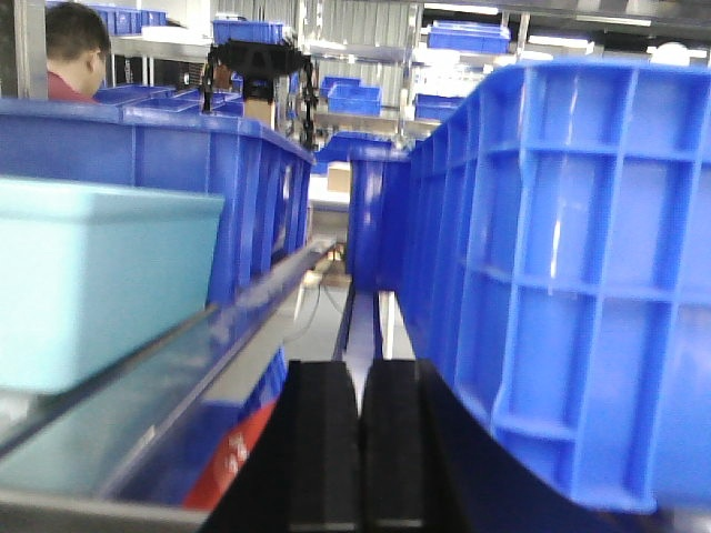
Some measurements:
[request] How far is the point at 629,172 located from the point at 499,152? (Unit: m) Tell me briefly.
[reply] I'd say 0.044 meters.
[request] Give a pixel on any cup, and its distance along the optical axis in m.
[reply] The camera can't see the cup from here.
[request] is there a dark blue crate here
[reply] Yep.
